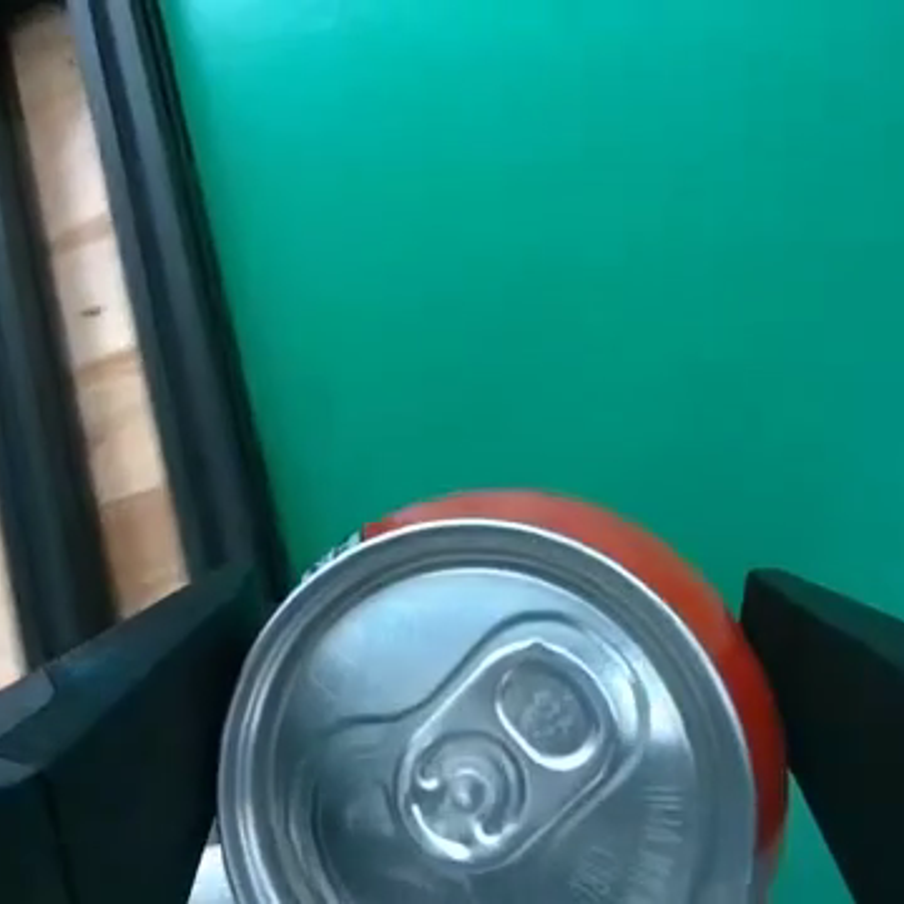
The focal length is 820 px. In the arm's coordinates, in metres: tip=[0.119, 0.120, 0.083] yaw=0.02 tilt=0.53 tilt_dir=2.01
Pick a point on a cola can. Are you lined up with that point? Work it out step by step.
Cola can: pixel (503, 742)
Spot straight below the gripper: (503, 600)
Offset right in the image: about 0.004 m
Offset up in the image: about -0.012 m
Image right, in the arm's axes = (cos(yaw), sin(yaw)) = (cos(0.02), sin(0.02)) = (1.000, 0.020)
Image up, in the arm's axes = (-sin(yaw), cos(yaw)) = (-0.020, 1.000)
Move = offset right * image right + offset up * image up = 0.004 * (1.000, 0.020) + (-0.012) * (-0.020, 1.000) = (0.004, -0.012) m
Target = tip + move = (0.119, 0.120) + (0.004, -0.012) = (0.123, 0.108) m
Distance to move = sqrt(0.004^2 + (-0.012)^2) = 0.013 m
Lined up (within 0.02 m)? 0.013 < 0.02, so yes
